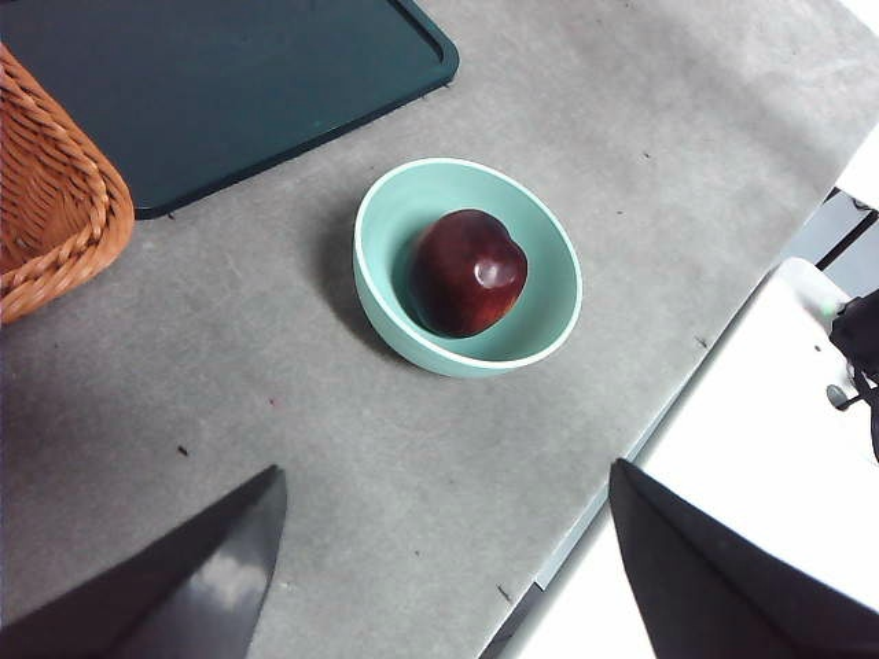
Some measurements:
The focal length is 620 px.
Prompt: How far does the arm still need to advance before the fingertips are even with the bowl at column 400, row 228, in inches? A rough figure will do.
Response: Around 10 in to go.

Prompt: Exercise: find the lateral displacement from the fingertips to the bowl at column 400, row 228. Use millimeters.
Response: That's 29 mm to the left.

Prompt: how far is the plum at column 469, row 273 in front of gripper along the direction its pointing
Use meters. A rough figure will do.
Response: The plum at column 469, row 273 is 0.19 m ahead.

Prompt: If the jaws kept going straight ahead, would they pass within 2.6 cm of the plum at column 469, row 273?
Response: Yes

